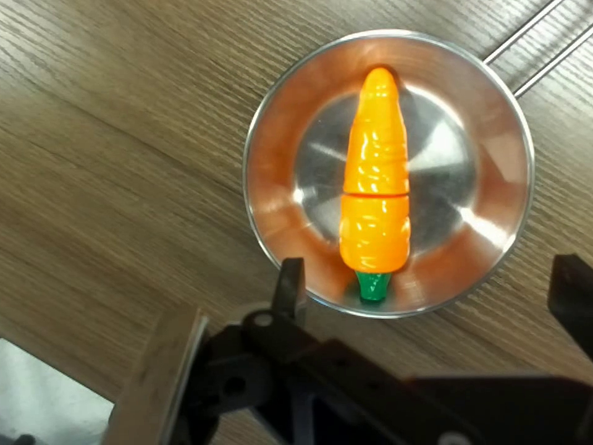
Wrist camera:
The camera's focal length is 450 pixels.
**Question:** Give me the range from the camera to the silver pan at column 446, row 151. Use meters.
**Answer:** 0.228 m.

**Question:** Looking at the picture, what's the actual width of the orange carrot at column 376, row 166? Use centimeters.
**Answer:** 3.0 cm.

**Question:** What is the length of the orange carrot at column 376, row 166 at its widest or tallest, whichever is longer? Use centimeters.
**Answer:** 11.0 cm.

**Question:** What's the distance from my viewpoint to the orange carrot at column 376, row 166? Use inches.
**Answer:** 7.8 in.

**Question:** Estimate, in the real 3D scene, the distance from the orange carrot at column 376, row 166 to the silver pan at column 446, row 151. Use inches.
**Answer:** 1.9 in.

